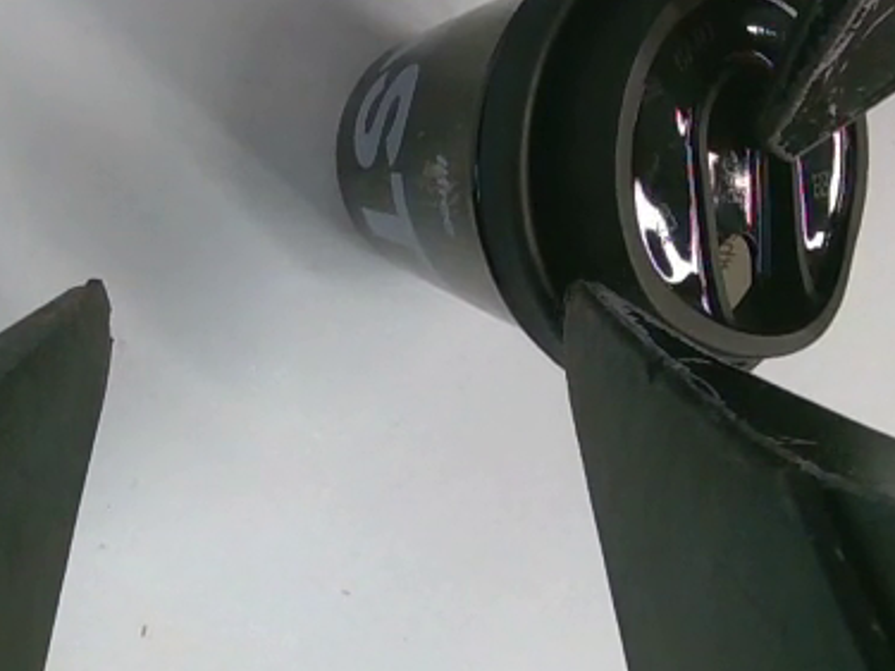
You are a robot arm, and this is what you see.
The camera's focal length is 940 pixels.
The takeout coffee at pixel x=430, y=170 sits 4 cm from the gripper's fingertips.
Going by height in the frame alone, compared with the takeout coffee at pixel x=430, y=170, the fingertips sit lower.
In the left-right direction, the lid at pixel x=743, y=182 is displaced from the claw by 7 cm right.
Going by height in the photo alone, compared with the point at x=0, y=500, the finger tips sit higher.
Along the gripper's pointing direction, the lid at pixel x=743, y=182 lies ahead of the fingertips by 3 cm.
